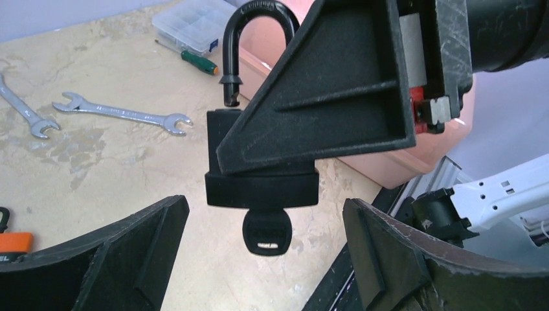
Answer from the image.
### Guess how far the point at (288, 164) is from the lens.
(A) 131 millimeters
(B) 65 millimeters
(A) 131 millimeters

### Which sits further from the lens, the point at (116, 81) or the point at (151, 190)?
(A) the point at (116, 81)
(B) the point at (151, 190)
(A) the point at (116, 81)

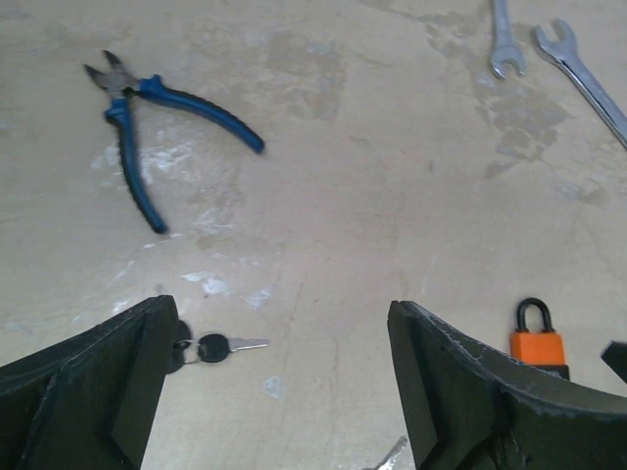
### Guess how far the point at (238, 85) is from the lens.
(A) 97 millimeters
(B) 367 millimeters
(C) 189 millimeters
(B) 367 millimeters

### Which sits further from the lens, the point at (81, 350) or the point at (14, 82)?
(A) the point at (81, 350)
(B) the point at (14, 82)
(B) the point at (14, 82)

